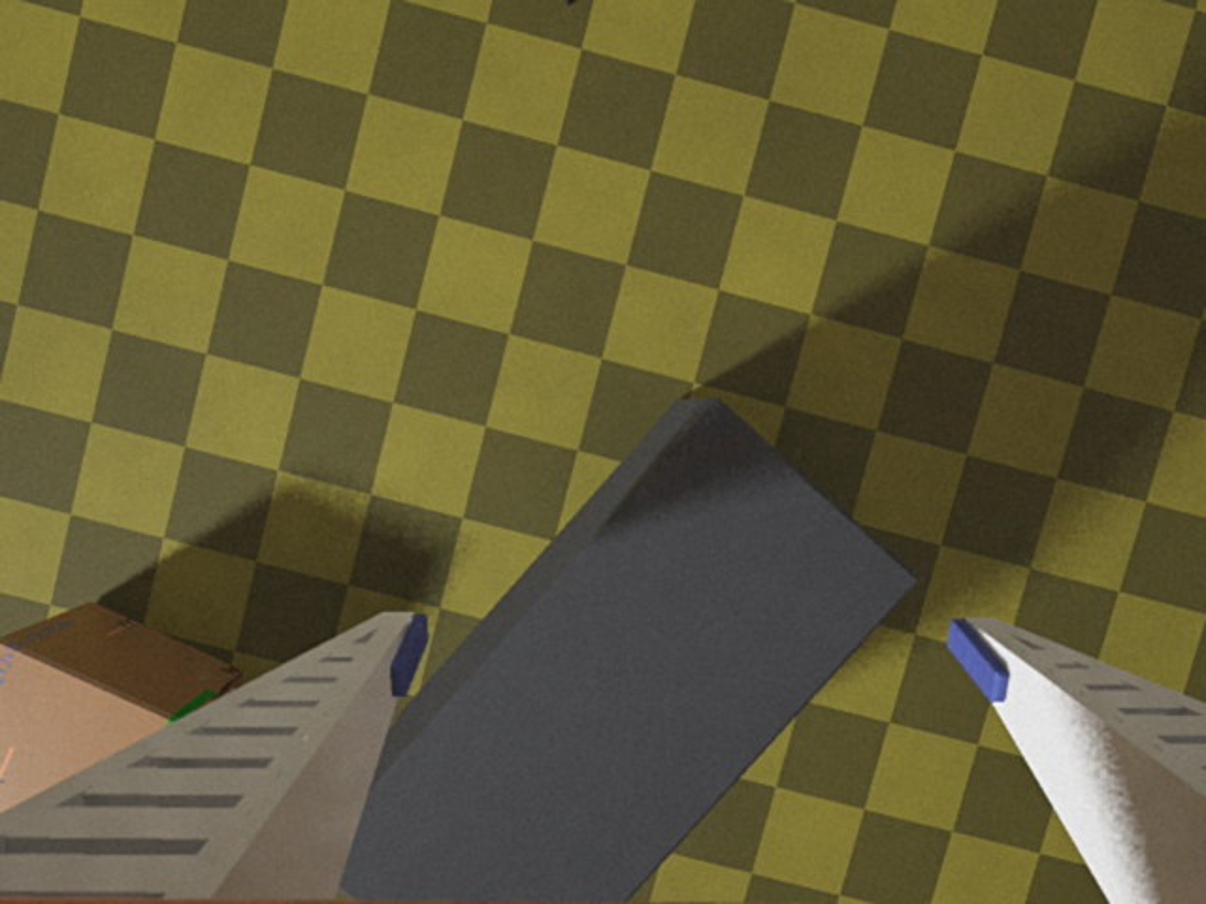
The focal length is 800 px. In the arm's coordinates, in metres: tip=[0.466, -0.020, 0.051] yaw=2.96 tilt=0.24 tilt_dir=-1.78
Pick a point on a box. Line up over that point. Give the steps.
Box: pixel (624, 677)
Spot straight below the gripper: (680, 609)
Gap right in the image ≈ -0.008 m
Gap up in the image ≈ -0.011 m
Image right, in the arm's axes = (cos(yaw), sin(yaw)) = (cos(2.96), sin(2.96)) = (-0.984, 0.181)
Image up, in the arm's axes = (-sin(yaw), cos(yaw)) = (-0.181, -0.984)
Move = gap right × image right + gap up × image up = -0.008 × (-0.984, 0.181) + (-0.011) × (-0.181, -0.984) = (0.010, 0.009) m
Target = tip + move = (0.466, -0.020) + (0.010, 0.009) = (0.476, -0.011) m
Length of the move = √(0.010² + 0.009²) = 0.013 m
Lined up before moving (within 0.02 m)? 0.013 < 0.02, so yes
